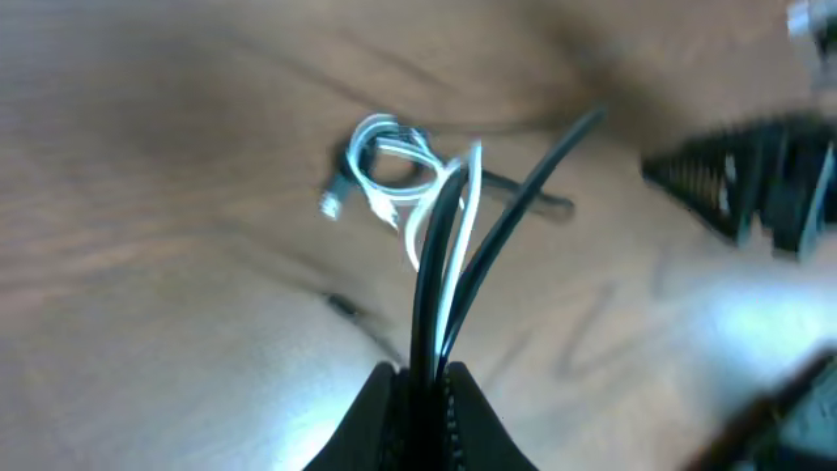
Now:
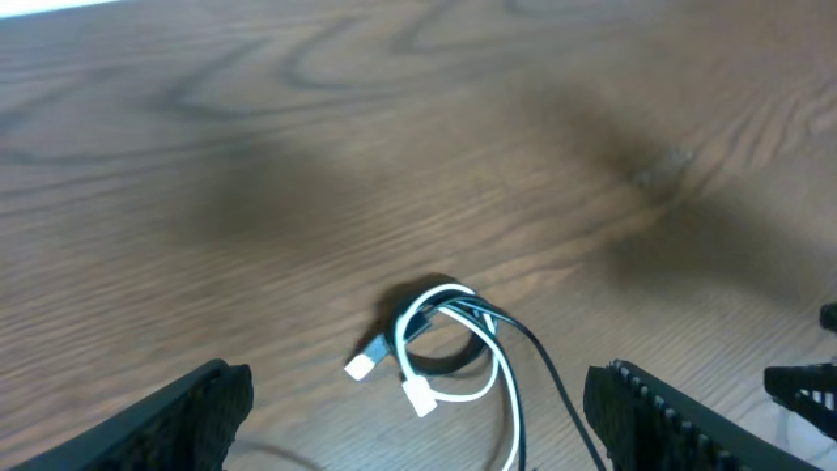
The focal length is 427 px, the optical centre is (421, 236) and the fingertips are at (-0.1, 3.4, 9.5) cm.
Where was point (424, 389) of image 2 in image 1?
[383, 196]
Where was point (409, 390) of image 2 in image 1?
[372, 203]
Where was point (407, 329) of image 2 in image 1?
[359, 161]
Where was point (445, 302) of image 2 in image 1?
[382, 137]
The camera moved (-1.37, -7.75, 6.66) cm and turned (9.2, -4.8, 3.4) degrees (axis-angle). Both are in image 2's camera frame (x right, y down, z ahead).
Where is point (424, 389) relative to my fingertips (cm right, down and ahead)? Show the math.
Match in image 1: (383, 196)
Lens distortion: small
Corrected for the turn = (383, 196) rotated by (-9.2, 4.8, -3.4) degrees = (419, 266)
Disparity in y = 266 − 389 = -123 px
Pixels from centre = 266 − 236 = 30 px
Depth = (focal length × move down − pixels from centre × move ahead) ÷ disparity = (427 × (-7.75) − 30 × 6.66) ÷ (-123) = (-3309.25 − 199.8) ÷ (-123) = -3509.05 ÷ (-123) = 28.5 cm
Right of the camera = (x − centre x) × depth ÷ focal length = (424 − 421) × 28.5 ÷ 427 = 0.2 cm
Down from the camera = (y − centre y) × depth ÷ focal length = (389 − 236) × 28.5 ÷ 427 = 10.2 cm
Offset = (right, down, depth) − fingertips = (0.2, 10.2, 28.5) − (-0.1, 3.4, 9.5) = (0.3, 6.8, 19.0) cm
Between the fingers? no
